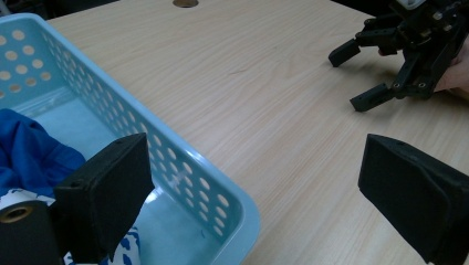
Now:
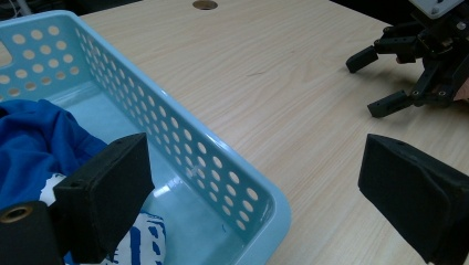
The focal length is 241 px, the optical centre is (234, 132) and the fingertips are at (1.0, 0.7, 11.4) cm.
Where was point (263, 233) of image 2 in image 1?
[233, 240]
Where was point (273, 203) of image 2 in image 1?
[242, 210]
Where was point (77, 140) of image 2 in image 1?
[46, 150]
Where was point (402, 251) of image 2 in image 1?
[385, 247]
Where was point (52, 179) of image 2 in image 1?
[8, 196]
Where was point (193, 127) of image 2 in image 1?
[161, 133]
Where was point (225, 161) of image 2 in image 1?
[194, 168]
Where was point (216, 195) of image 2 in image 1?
[192, 201]
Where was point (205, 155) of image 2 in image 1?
[175, 160]
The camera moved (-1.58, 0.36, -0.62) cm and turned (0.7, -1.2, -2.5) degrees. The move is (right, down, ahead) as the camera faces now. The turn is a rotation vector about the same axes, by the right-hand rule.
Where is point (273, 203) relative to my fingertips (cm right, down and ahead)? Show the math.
Match in image 1: (242, 210)
Lens distortion: small
Corrected for the turn = (242, 210) rotated by (-0.7, 1.2, 2.5) degrees = (244, 214)
Shift in x = 244 - 273 = -29 px
Pixels from centre = 244 - 234 = 10 px
Depth = (focal length * move right - pixels from centre * move ahead) / shift = (241 * (-1.58) - 10 * (-0.62)) / (-29) = (-380.78 - (-6.2)) / (-29) = -374.58 / (-29) = 12.9 cm
Right of the camera = (x - centre x) * depth / focal length = (273 - 234) * 12.9 / 241 = 2.1 cm
Down from the camera = (y - centre y) * depth / focal length = (203 - 132) * 12.9 / 241 = 3.8 cm
From the fingertips = (right, down, depth) - fingertips = (2.1, 3.8, 12.9) - (1.0, 0.7, 11.4) = (1.1, 3.1, 1.5) cm
Between the fingers? no
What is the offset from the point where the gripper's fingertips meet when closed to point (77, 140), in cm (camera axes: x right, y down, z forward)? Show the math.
Match in image 1: (46, 150)
Lens distortion: small
Corrected for the turn = (46, 150) rotated by (-0.7, 1.2, 2.5) degrees = (53, 145)
Shift in x = 53 - 77 = -24 px
Pixels from centre = 53 - 234 = -181 px
Depth = (focal length * move right - pixels from centre * move ahead) / shift = (241 * (-1.58) - (-181) * (-0.62)) / (-24) = (-380.78 - 112.22) / (-24) = -493 / (-24) = 20.5 cm
Right of the camera = (x - centre x) * depth / focal length = (77 - 234) * 20.5 / 241 = -13.4 cm
Down from the camera = (y - centre y) * depth / focal length = (140 - 132) * 20.5 / 241 = 0.7 cm
From the fingertips = (right, down, depth) - fingertips = (-13.4, 0.7, 20.5) - (1.0, 0.7, 11.4) = (-14.4, 0.0, 9.1) cm
Between the fingers? no
